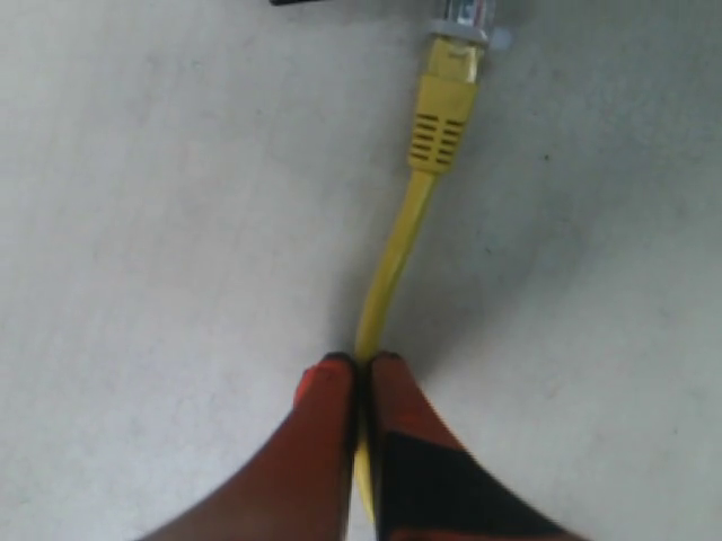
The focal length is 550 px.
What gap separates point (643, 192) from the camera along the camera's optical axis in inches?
4.84

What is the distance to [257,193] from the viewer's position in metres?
0.124

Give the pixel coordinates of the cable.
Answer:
[389, 272]

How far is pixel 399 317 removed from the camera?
127 mm

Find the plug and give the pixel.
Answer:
(466,15)

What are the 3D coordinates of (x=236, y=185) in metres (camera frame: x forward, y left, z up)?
(0.124, 0.027, 0.013)

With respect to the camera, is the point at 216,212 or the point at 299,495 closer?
the point at 299,495

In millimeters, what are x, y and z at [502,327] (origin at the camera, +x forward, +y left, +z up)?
(127, -33, -19)

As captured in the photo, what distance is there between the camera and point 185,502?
134mm

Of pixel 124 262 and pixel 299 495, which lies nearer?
pixel 299 495

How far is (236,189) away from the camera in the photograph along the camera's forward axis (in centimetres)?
12.4

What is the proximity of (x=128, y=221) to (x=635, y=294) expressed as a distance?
0.115 metres

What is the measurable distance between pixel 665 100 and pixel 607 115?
0.012 metres

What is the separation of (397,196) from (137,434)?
82 mm

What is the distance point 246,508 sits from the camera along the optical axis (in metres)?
0.063

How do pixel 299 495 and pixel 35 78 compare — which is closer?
pixel 299 495

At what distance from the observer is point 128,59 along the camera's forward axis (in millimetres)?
120

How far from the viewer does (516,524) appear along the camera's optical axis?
2.44 inches

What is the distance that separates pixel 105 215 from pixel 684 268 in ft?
0.425
